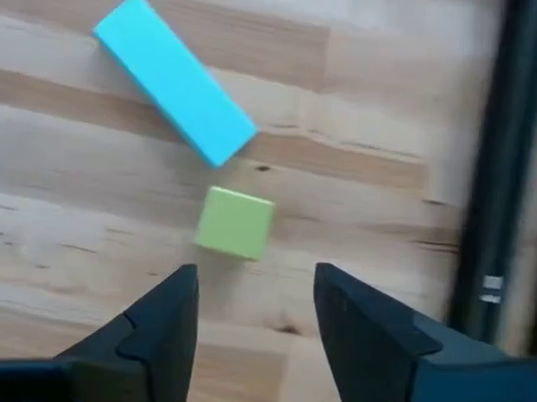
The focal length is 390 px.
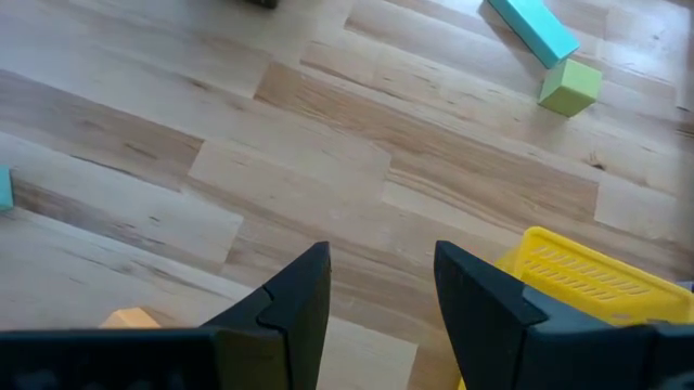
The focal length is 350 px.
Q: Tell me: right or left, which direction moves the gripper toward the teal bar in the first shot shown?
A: left
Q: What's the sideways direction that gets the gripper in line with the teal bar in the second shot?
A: right
